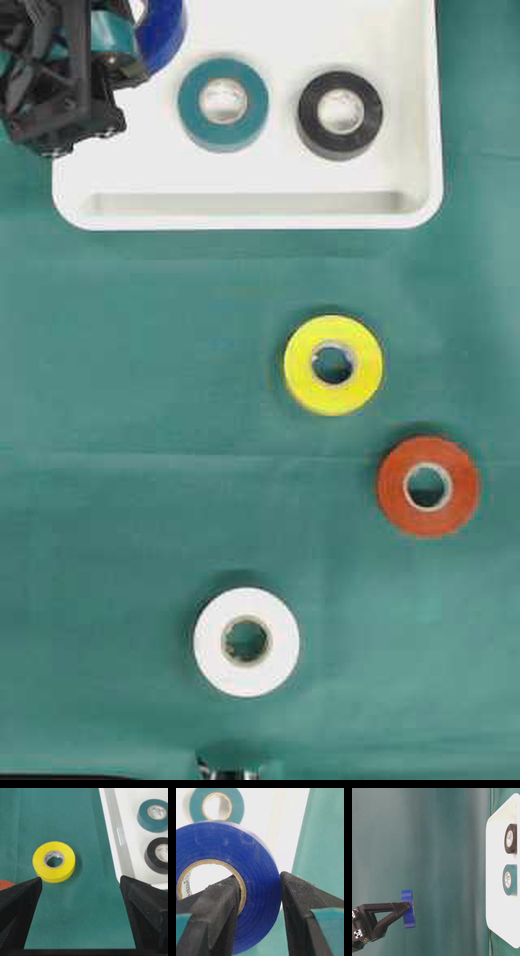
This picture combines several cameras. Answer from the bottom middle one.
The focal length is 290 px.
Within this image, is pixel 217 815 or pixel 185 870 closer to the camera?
pixel 185 870

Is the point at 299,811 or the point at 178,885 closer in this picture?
the point at 178,885

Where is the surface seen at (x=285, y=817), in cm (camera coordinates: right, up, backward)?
(3.4, 7.3, -38.8)

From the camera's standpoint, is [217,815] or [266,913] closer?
[266,913]

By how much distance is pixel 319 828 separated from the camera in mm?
396

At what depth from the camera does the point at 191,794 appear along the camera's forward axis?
392mm

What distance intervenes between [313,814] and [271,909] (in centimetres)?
26.5

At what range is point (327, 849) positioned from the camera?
0.40 metres

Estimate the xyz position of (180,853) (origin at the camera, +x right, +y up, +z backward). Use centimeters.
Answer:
(-4.0, 0.9, -14.6)

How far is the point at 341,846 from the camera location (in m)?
0.40

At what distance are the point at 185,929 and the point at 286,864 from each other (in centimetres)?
28.1

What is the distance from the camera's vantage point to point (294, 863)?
40.2 centimetres

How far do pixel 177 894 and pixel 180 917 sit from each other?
0.06 m

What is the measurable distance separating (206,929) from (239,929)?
2.94 inches

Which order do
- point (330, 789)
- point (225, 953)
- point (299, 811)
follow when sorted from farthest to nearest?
point (330, 789) → point (299, 811) → point (225, 953)

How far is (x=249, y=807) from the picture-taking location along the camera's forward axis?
393 millimetres

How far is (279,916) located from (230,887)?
286 millimetres

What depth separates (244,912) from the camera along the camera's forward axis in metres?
0.16

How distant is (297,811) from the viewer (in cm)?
35.6

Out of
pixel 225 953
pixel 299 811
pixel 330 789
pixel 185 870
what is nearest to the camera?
pixel 225 953

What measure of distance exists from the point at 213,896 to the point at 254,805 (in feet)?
0.96

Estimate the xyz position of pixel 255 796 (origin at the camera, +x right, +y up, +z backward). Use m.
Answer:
(-0.006, 0.101, -0.392)

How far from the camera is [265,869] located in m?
0.15
